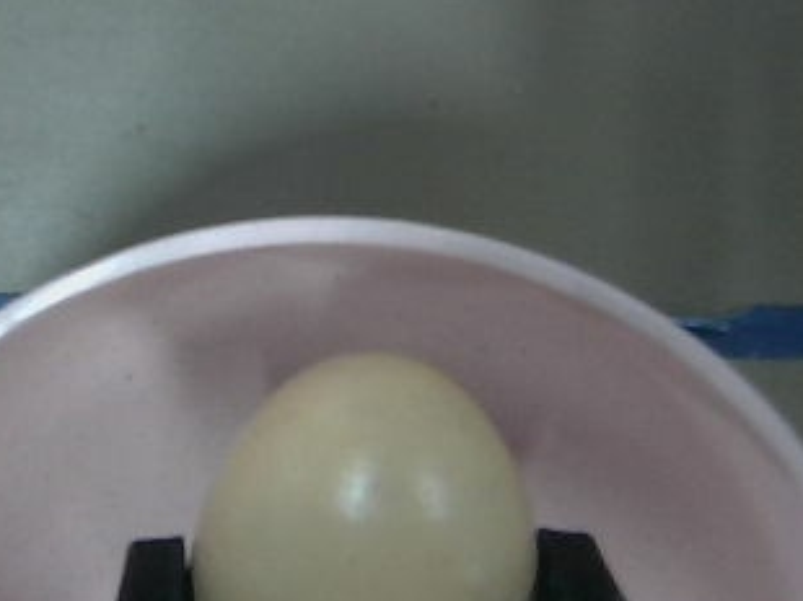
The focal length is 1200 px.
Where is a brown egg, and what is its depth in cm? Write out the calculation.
Position in the image: (363, 545)
Edge pixels: (192, 576), (532, 576)
Size in the image = 532 - 192 = 340 px
Physical size: about 4.2 cm
Depth = focal length * physical size / size in the image = 1200 * 4.2 / 340 = 14.8 cm
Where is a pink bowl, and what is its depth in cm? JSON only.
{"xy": [63, 436], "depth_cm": 22.2}
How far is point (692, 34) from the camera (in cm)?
22.4
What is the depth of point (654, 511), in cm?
21.1
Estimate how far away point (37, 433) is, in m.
0.218
